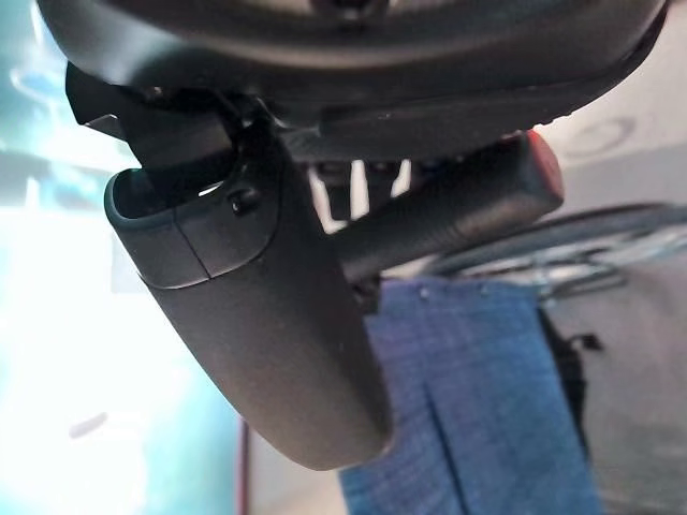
What's the range from the camera to pixel 301,172, in m?
0.079

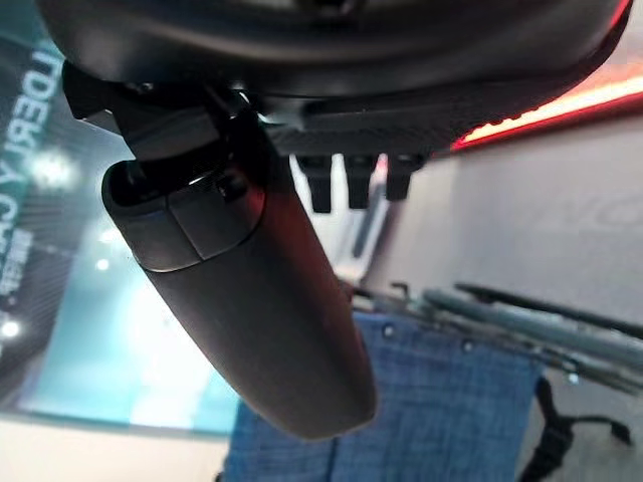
What's the range from the camera to pixel 227,349, in m?
0.086

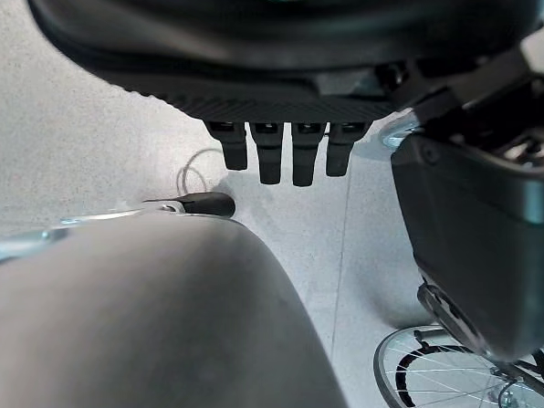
What's the range from the camera to pixel 321,247, in m?
0.617

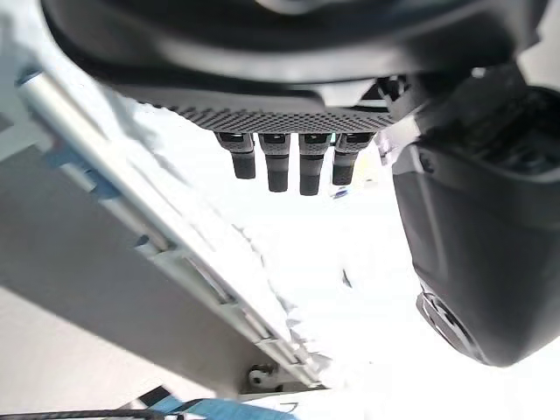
What's the range from the camera to pixel 430,220, in m?
0.073

